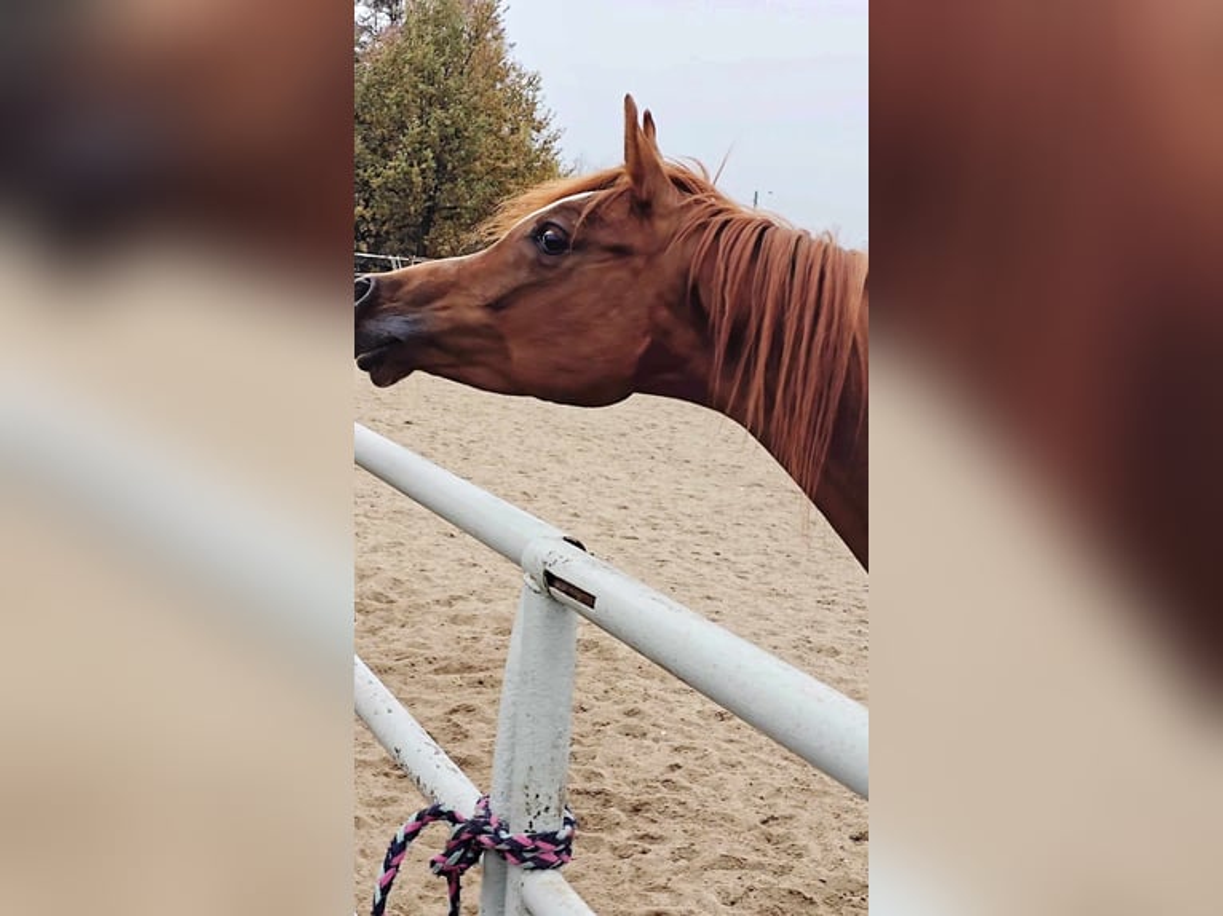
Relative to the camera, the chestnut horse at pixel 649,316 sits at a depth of 2.8 meters.
